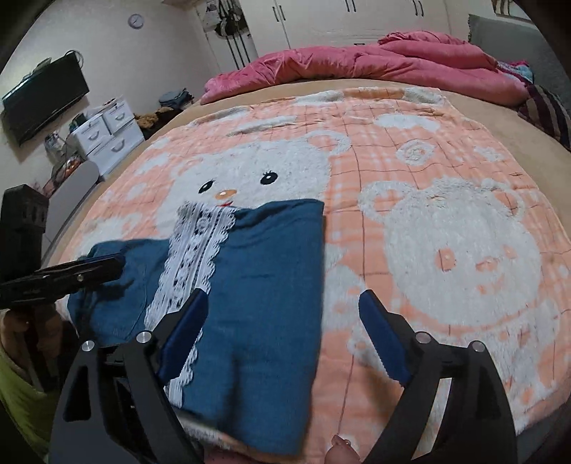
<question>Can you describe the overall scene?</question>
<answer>This is a bedroom with a large bed covered in a pale pink and white cartoon-print cover. A dark blue piece of clothing with white lacy trim lies on the near side of the bed, and bright pink bedding is heaped at the far end. Black gripper parts show at the bottom and left, and there is a small white drawer unit and a dark screen at the upper left.</answer>
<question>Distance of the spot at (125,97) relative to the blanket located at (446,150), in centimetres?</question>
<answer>249.2 cm</answer>
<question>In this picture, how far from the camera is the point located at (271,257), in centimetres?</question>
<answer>19.9 cm</answer>
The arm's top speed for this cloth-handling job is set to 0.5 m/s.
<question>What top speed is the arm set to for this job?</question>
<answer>0.5 m/s</answer>
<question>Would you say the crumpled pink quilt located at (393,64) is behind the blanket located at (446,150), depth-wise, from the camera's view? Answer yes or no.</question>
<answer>yes</answer>
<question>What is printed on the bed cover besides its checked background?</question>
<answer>White cartoon animal shapes</answer>
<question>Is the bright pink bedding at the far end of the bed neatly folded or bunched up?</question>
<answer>Bunched up</answer>
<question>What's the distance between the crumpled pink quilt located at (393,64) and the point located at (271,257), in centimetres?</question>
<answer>91.3 cm</answer>
